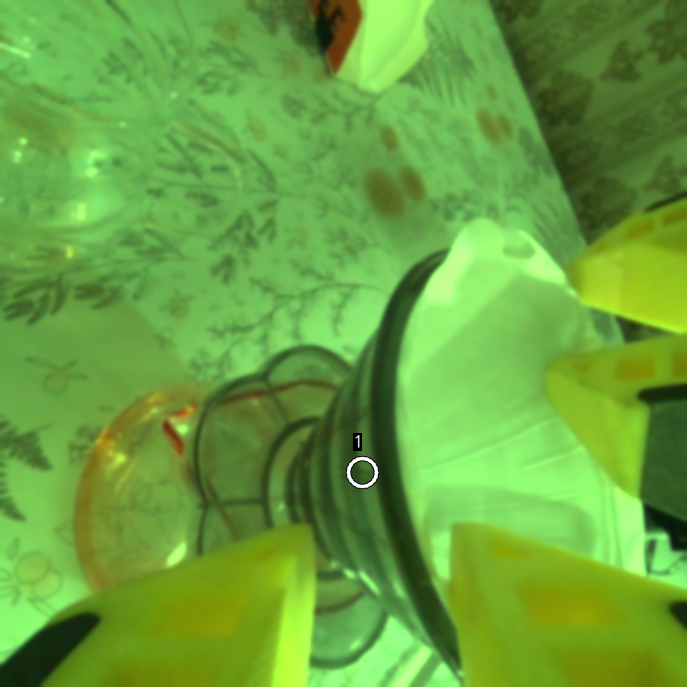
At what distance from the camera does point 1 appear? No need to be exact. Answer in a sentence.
It's about 0.11 meters away.

